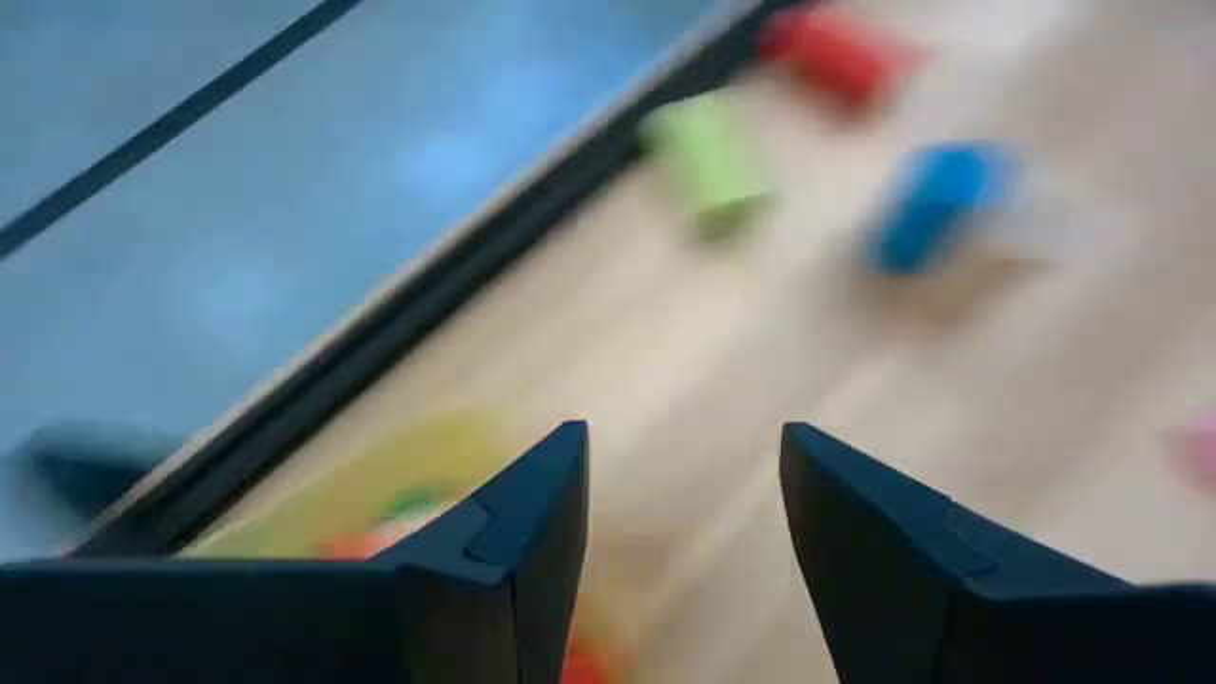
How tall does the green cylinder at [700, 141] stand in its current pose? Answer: Roughly 3 centimeters.
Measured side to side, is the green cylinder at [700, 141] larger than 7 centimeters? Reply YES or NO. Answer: NO.
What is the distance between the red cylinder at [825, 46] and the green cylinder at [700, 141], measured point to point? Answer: Roughly 8 centimeters.
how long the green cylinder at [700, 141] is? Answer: Roughly 6 centimeters.
